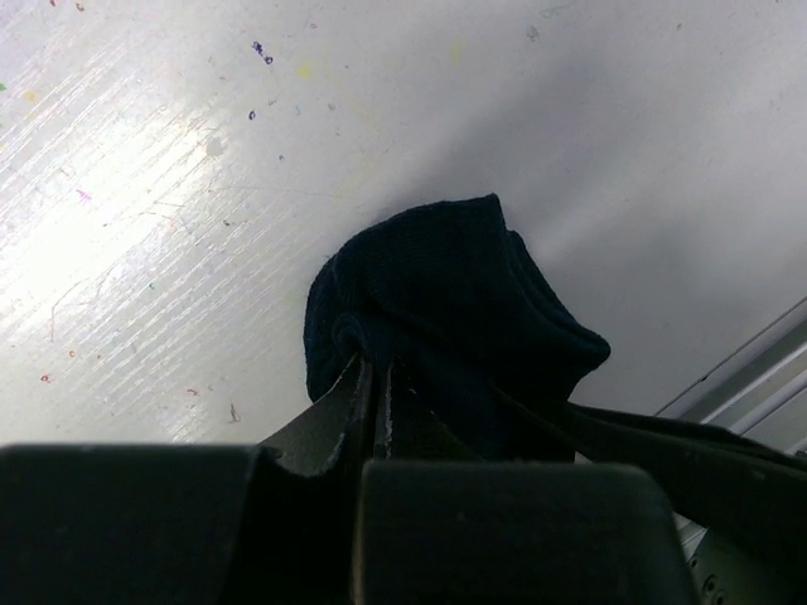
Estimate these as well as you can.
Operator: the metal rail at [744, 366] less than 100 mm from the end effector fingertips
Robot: no
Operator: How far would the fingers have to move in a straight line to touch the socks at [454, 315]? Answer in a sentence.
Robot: The distance from the fingertips to the socks at [454, 315] is 27 mm.
